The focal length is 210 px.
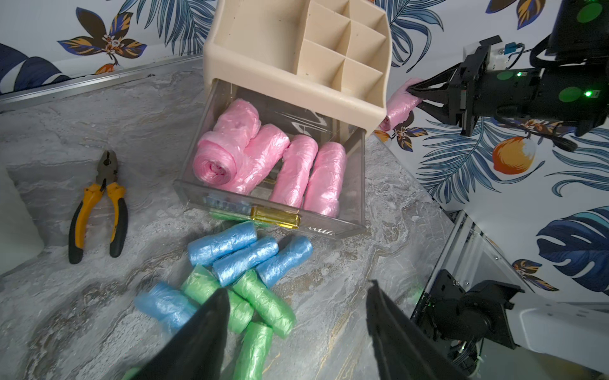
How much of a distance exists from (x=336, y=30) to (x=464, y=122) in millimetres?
239

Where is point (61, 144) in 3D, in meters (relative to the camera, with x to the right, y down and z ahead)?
(-0.389, -0.054, 0.345)

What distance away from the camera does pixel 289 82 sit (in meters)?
0.21

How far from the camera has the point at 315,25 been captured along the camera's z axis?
258 millimetres

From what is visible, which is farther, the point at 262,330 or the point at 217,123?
the point at 262,330

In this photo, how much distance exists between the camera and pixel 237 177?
216 millimetres

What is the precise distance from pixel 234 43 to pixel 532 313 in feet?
1.67

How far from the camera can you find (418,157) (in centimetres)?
64.0

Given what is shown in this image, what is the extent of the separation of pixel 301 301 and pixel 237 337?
0.360 feet

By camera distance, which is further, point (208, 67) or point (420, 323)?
point (420, 323)

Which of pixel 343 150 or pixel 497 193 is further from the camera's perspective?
pixel 497 193

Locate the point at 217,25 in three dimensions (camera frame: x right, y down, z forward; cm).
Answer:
(-8.0, -14.0, 20.6)

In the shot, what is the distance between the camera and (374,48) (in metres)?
0.27

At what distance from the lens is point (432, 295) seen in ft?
1.49

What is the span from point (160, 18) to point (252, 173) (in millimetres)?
460

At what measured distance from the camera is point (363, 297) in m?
0.41

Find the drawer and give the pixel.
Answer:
(330, 227)

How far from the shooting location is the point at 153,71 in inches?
18.43
